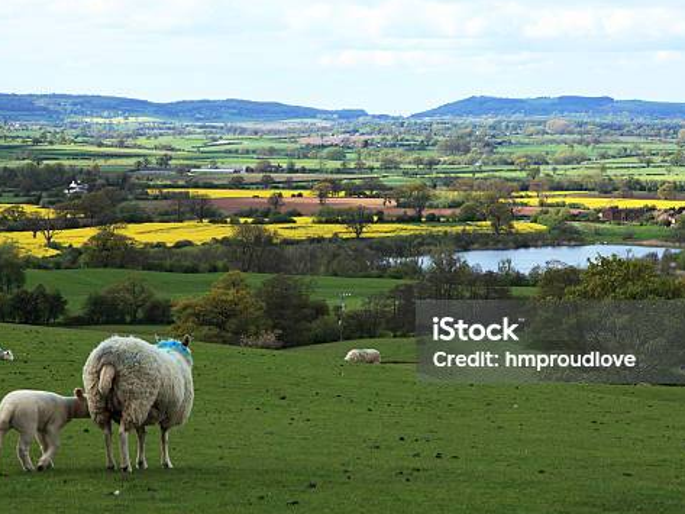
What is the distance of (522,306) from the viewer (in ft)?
204

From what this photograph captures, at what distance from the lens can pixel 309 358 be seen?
44.1m

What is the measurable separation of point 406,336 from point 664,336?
18.5 metres

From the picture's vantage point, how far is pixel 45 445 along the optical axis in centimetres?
1857

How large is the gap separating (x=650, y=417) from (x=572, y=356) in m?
17.2

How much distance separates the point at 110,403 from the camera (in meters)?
18.0

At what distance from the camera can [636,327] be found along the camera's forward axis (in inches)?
1936

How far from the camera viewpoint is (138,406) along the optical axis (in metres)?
17.8

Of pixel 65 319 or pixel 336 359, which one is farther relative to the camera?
pixel 65 319

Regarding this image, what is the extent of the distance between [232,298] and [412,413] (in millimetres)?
34031

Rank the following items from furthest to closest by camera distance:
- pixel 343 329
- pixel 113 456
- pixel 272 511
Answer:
pixel 343 329
pixel 113 456
pixel 272 511

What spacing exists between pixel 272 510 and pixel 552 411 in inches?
658

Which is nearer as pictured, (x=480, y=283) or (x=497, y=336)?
(x=497, y=336)

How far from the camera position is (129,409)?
17792mm

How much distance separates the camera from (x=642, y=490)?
19.1 metres

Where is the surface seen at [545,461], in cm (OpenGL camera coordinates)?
(384, -386, -2227)

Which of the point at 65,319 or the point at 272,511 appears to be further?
the point at 65,319

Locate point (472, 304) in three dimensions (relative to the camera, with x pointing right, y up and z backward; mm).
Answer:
(7801, -2861, -70333)

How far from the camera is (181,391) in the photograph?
19013 mm

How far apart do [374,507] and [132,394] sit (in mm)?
4117

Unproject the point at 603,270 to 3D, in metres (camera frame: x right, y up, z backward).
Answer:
(11.99, -0.60, -54.08)

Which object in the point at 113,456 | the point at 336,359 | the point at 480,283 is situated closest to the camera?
the point at 113,456

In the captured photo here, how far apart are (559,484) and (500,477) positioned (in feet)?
3.40
